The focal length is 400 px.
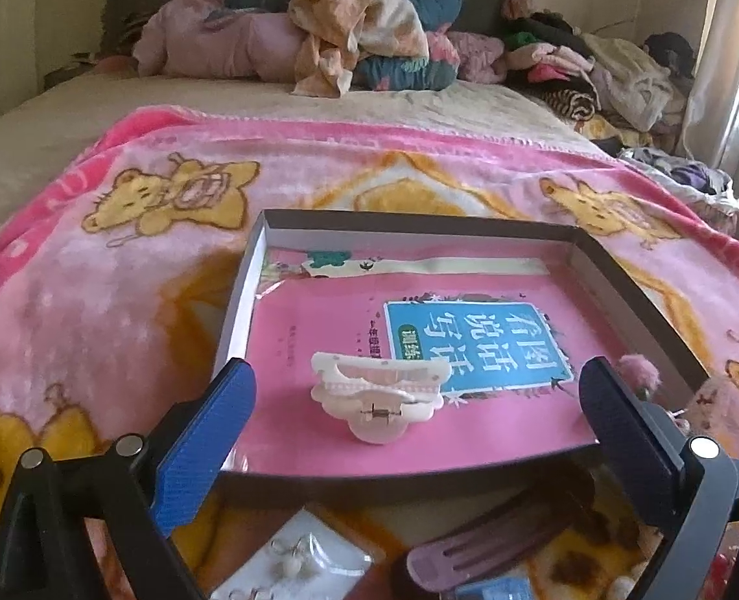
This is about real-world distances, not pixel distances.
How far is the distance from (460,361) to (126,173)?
0.46 m

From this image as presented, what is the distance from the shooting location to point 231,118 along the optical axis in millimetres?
609

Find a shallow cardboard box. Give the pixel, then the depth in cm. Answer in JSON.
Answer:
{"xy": [415, 224], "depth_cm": 33.7}

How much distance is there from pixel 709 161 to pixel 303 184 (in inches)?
69.89

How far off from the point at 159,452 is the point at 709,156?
1984 millimetres

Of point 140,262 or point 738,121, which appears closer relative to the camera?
point 140,262

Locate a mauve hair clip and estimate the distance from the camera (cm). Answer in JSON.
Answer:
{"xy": [481, 547], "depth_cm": 15.2}

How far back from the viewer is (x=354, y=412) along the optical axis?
0.20 meters

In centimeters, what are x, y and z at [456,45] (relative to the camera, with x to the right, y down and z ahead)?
(33.6, -102.8, 135.5)

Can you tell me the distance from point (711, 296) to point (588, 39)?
1.76 meters

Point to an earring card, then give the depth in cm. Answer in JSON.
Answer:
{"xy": [292, 577], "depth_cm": 13.3}

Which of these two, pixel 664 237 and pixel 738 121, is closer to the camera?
pixel 664 237

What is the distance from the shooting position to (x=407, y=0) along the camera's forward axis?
92.2cm

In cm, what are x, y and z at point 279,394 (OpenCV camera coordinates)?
(-5.3, 5.5, 22.4)

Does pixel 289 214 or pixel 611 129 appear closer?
pixel 289 214

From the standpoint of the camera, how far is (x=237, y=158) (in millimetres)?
477

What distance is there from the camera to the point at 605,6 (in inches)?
61.68

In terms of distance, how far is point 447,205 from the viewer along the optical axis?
0.43 meters

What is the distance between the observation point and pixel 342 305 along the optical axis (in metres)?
0.29

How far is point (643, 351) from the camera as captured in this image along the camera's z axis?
0.848ft
